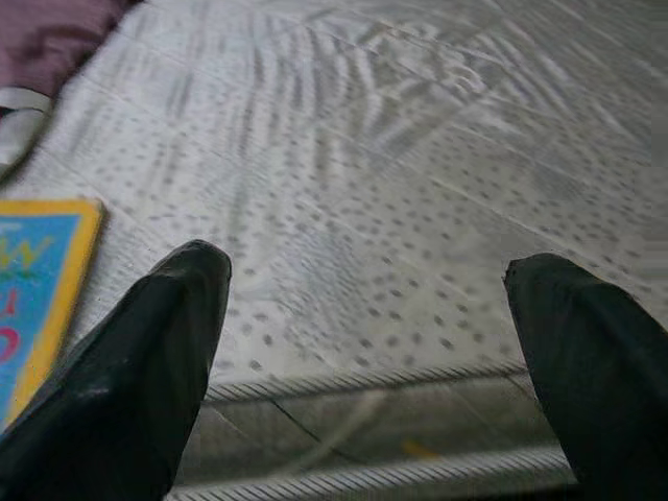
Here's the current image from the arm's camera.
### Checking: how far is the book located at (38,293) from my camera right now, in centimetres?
27.1

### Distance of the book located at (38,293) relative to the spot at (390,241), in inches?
9.7

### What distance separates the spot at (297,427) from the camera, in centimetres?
25.3

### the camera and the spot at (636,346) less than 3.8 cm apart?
No.

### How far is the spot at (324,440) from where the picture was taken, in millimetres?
258

